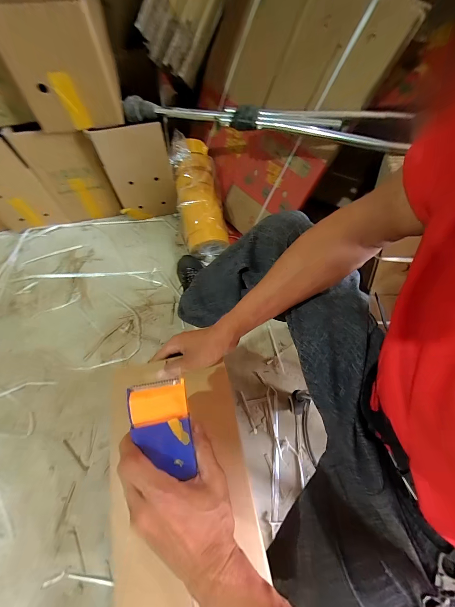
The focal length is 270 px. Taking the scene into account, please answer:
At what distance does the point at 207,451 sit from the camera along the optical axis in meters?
0.289

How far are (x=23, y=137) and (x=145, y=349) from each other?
645 millimetres

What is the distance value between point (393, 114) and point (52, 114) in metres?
0.801

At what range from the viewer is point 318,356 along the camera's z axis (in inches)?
17.24

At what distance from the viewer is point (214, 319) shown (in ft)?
2.305

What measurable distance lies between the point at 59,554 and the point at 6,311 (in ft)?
2.183

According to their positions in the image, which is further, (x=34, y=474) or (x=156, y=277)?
(x=156, y=277)

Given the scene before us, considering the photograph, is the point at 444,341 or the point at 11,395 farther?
the point at 11,395

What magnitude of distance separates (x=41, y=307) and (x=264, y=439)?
79.8 cm

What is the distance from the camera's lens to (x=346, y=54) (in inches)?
23.52

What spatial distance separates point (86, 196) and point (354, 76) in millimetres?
845

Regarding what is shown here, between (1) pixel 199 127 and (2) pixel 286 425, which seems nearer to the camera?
(2) pixel 286 425

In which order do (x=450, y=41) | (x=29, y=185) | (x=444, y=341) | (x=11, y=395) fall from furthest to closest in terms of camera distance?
(x=29, y=185), (x=11, y=395), (x=450, y=41), (x=444, y=341)

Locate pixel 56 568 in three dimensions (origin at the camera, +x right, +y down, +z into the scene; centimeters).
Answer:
(-37.4, 57.8, 57.8)

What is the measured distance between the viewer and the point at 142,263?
3.080 ft

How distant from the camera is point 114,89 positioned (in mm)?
653

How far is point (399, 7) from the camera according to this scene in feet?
1.842

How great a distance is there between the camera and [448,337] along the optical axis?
209mm

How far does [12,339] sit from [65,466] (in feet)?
1.310

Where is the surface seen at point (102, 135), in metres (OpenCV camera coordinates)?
(-0.328, -0.441, 0.695)

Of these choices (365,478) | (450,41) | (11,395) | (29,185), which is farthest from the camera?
(29,185)

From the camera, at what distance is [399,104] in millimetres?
628

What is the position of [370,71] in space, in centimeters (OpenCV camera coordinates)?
(35.2, -57.3, 65.5)
